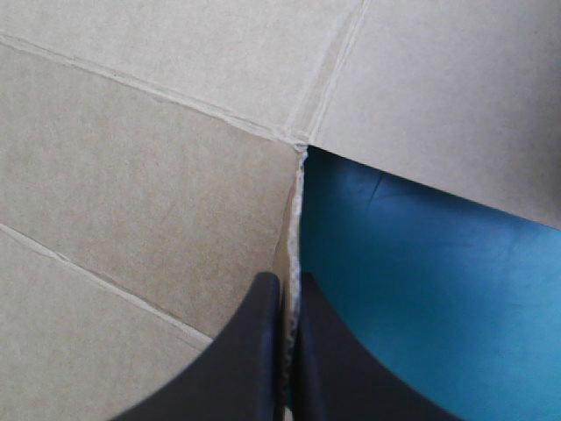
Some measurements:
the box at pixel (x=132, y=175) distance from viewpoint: 228 millimeters.
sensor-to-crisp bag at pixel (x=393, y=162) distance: Not in frame.
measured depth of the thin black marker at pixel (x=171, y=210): Not visible.
